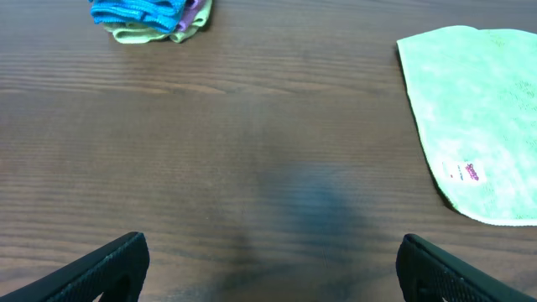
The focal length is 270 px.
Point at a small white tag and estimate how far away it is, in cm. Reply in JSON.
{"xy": [465, 172], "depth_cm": 24.5}
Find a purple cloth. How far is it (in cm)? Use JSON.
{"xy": [187, 21], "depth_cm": 34.6}
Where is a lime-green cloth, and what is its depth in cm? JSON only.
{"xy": [471, 66], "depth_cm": 34.0}
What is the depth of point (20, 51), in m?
0.340
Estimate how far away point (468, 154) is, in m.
0.257
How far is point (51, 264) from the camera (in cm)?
19.2
